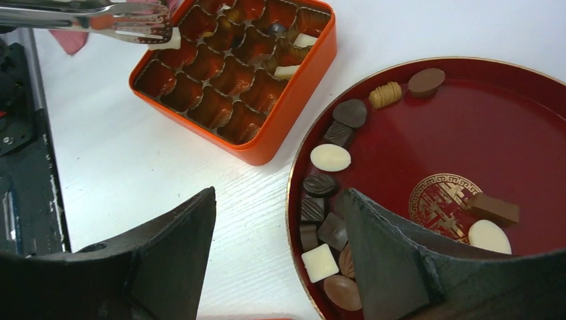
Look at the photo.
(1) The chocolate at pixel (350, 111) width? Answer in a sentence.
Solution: The physical width of the chocolate at pixel (350, 111) comes out to 3.2 centimetres.
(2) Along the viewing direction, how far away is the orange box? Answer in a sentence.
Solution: The orange box sits 31.7 centimetres from the camera.
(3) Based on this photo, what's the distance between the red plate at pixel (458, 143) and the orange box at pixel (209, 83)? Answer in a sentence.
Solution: The direct distance between the red plate at pixel (458, 143) and the orange box at pixel (209, 83) works out to 26.7 centimetres.
